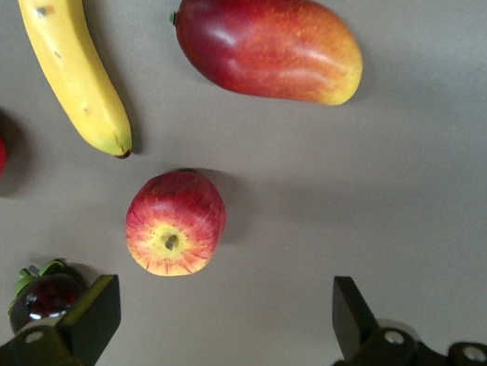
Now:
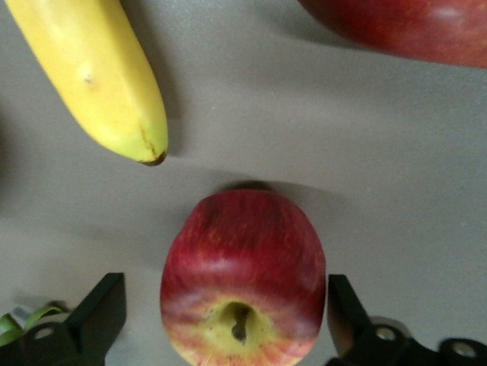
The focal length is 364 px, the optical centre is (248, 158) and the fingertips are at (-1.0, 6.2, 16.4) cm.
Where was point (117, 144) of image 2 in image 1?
[101, 145]
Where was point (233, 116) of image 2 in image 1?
[171, 129]
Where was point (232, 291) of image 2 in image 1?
[162, 218]
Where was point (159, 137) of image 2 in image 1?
[126, 140]
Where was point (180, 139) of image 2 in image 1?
[141, 144]
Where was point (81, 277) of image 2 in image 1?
[76, 239]
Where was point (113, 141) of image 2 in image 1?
[99, 144]
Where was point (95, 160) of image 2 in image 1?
[88, 158]
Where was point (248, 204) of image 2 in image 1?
[177, 178]
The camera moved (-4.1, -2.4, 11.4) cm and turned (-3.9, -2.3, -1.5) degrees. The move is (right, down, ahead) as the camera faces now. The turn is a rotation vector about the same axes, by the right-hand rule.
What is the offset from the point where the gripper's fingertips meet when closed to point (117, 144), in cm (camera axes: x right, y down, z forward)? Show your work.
Match in image 1: (101, 145)
Lens distortion: small
Without the rotation = (101, 145) rotated by (3.9, 2.3, 1.5) degrees = (118, 117)
Disparity in y = 117 − 144 = -27 px
Pixels from centre = 117 − 158 = -41 px
Depth = (focal length × move down − pixels from centre × move ahead) / disparity = (364 × (-2.4) − (-41) × 11.4) / (-27) = (-873.6 − (-467.4)) / (-27) = -406.2 / (-27) = 15.0 cm
Right of the camera = (x − centre x) × depth / focal length = (117 − 248) × 15.0 / 364 = -5.4 cm
Down from the camera = (y − centre y) × depth / focal length = (144 − 158) × 15.0 / 364 = -0.6 cm
From the fingertips = (right, down, depth) − fingertips = (-5.4, -0.6, 15.0) − (-1.0, 6.2, 16.4) = (-4.4, -6.8, -1.4) cm
Between the fingers? no
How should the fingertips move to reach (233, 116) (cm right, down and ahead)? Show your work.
Match in image 1: (171, 129)
Lens distortion: small
Without the rotation = (171, 129) rotated by (3.9, 2.3, 1.5) degrees = (187, 102)
Disparity in x = 187 − 233 = -46 px
Pixels from centre = 187 − 248 = -61 px
Depth = (focal length × move right − pixels from centre × move ahead) / disparity = (364 × (-4.1) − (-61) × 11.4) / (-46) = (-1492.4 − (-695.4)) / (-46) = -797 / (-46) = 17.3 cm
Right of the camera = (x − centre x) × depth / focal length = (233 − 248) × 17.3 / 364 = -0.7 cm
Down from the camera = (y − centre y) × depth / focal length = (116 − 158) × 17.3 / 364 = -2.0 cm
From the fingertips = (right, down, depth) − fingertips = (-0.7, -2.0, 17.3) − (-1.0, 6.2, 16.4) = (0.3, -8.2, 0.9) cm
Between the fingers? no
